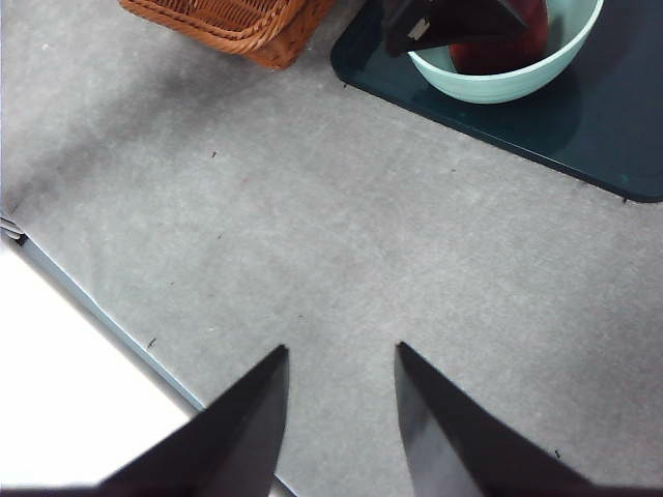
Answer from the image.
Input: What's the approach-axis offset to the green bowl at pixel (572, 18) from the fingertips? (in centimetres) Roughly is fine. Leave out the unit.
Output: 22
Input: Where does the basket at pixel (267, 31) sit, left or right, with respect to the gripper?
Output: left
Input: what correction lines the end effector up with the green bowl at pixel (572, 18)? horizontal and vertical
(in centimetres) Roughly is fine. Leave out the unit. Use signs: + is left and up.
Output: (-15, 10)
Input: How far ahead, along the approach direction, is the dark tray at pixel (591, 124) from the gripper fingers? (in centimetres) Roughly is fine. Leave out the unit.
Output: 20
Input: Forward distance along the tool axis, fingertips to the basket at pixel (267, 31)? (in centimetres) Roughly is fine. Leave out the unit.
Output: 26
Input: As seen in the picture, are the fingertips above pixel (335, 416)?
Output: yes
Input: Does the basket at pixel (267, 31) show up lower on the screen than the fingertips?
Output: no
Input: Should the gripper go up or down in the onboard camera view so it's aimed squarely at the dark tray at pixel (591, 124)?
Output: up
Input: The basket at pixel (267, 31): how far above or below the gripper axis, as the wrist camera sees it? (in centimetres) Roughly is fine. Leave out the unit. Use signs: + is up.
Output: 9
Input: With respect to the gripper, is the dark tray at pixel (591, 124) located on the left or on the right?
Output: right
